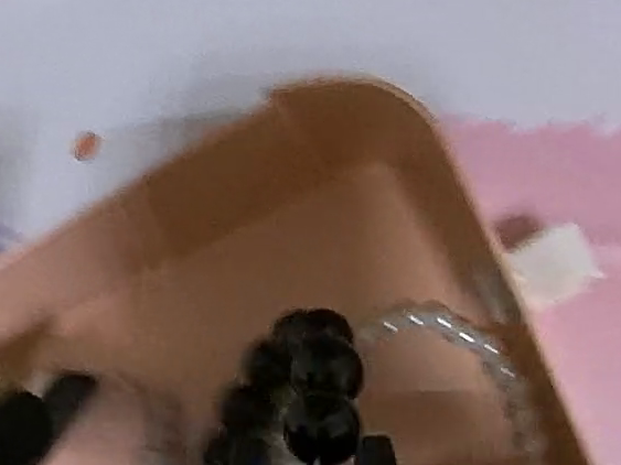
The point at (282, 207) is 0.000 meters above the table.
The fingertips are 0.054 meters off the table.
